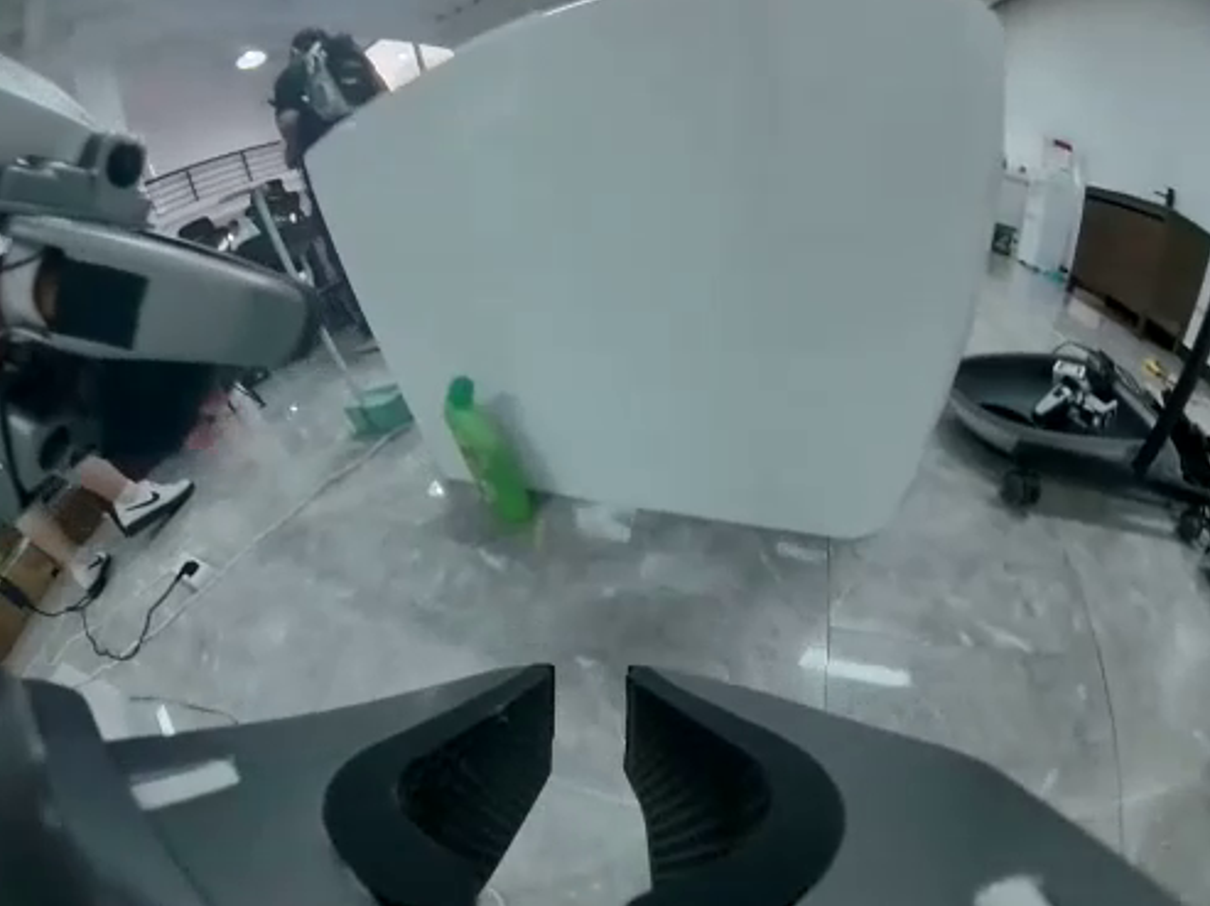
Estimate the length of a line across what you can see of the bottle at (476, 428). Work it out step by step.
Real size ≈ 22.2 cm
Edges: (453, 378), (520, 520)
Size in the image = √((520 - 453)² + (520 - 378)²) = 157 px
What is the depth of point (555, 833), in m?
0.27
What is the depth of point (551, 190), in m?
0.28
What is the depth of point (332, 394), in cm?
121.2
